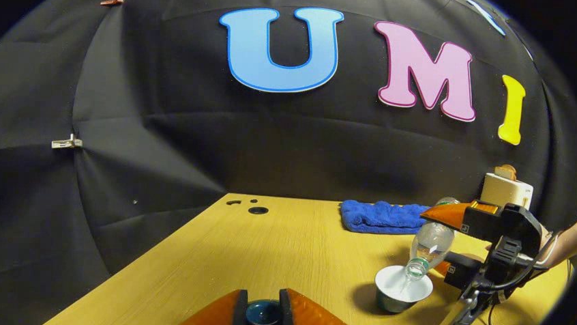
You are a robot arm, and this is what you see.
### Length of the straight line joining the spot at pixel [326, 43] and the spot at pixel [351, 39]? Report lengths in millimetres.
About 76 mm.

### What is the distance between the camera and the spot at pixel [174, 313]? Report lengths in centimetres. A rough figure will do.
About 18 cm.

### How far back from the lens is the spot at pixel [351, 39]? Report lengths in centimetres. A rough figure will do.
About 50 cm.

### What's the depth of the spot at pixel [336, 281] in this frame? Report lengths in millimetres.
About 285 mm.

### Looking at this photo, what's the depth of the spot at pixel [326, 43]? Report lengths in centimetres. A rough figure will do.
About 51 cm.

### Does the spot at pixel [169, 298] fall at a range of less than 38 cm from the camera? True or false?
True.

